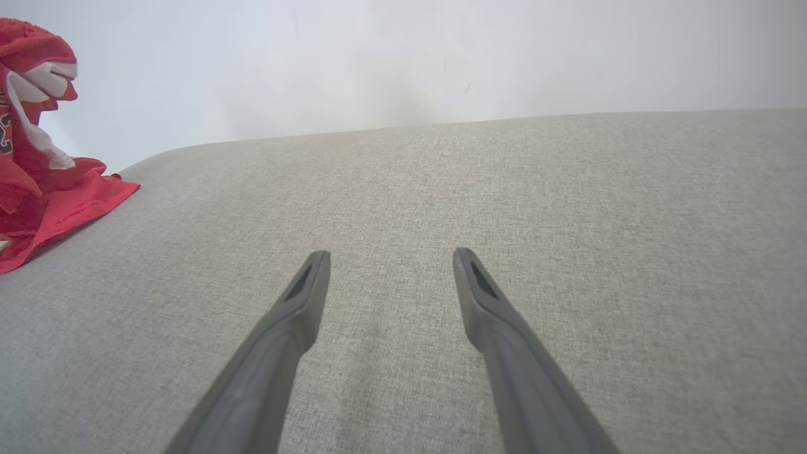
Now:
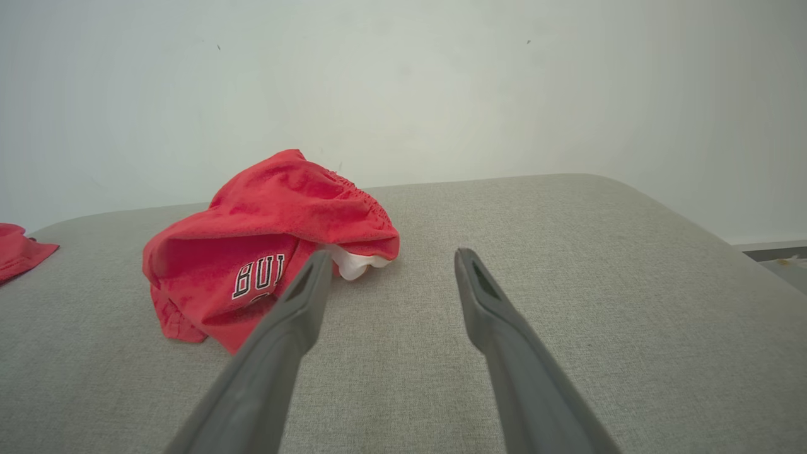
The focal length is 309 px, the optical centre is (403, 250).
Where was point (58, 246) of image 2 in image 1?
[138, 185]
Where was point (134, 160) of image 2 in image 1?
[229, 83]
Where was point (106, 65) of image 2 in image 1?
out of view
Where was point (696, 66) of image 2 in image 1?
out of view
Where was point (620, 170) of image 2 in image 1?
out of view
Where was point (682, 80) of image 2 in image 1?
out of view
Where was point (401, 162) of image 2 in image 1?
[565, 80]
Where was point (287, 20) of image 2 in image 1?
out of view
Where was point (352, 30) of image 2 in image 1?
out of view
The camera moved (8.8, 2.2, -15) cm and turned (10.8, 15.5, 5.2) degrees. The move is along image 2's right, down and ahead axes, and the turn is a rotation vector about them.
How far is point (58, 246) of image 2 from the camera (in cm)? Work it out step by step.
In image 1: (138, 185)
Lens distortion: too large to triangulate
Depth ≈ 42.1 cm
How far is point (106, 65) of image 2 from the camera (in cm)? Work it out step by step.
In image 1: out of view, so can't triangulate
Depth ≈ 59.2 cm
